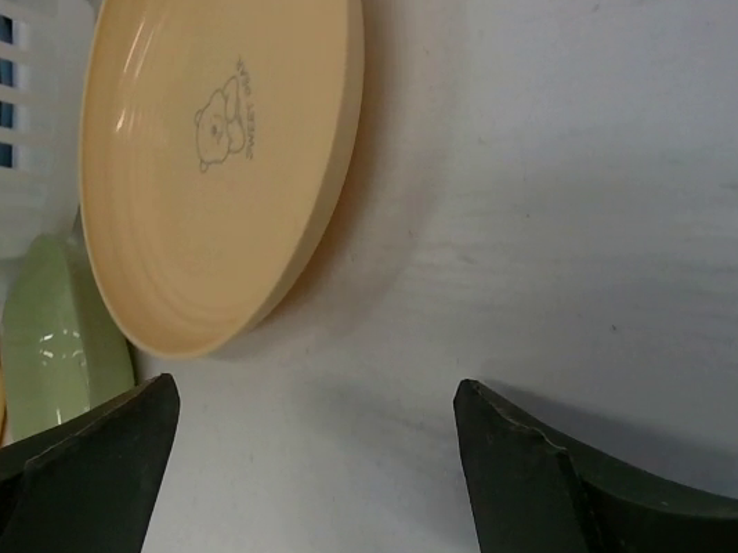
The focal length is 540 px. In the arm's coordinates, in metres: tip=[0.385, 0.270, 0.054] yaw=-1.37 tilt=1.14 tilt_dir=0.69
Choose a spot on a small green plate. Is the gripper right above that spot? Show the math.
Small green plate: pixel (65, 355)
Spot straight below the gripper: (400, 388)
Error right in the image ≈ -0.285 m
Error up in the image ≈ 0.010 m
Image right, in the arm's axes = (cos(yaw), sin(yaw)) = (cos(-1.37), sin(-1.37)) = (0.199, -0.980)
Image up, in the arm's axes = (-sin(yaw), cos(yaw)) = (0.980, 0.199)
Move = error right × image right + error up × image up = -0.285 × (0.199, -0.980) + 0.010 × (0.980, 0.199) = (-0.047, 0.281) m
New position = tip + move = (0.385, 0.270) + (-0.047, 0.281) = (0.338, 0.551) m
Distance to move = √((-0.047)² + 0.281²) = 0.285 m
Lined up (within 0.02 m)? 0.285 ≥ 0.02, so no
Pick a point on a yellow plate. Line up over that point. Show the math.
Yellow plate: pixel (221, 104)
Spot straight below the gripper: (400, 388)
Error right in the image ≈ -0.094 m
Error up in the image ≈ 0.122 m
Image right, in the arm's axes = (cos(yaw), sin(yaw)) = (cos(-1.37), sin(-1.37)) = (0.199, -0.980)
Image up, in the arm's axes = (-sin(yaw), cos(yaw)) = (0.980, 0.199)
Move = error right × image right + error up × image up = -0.094 × (0.199, -0.980) + 0.122 × (0.980, 0.199) = (0.101, 0.116) m
New position = tip + move = (0.385, 0.270) + (0.101, 0.116) = (0.486, 0.386) m
Distance to move = √(0.101² + 0.116²) = 0.154 m
Lined up already (within 0.02 m)? 0.154 ≥ 0.02, so no
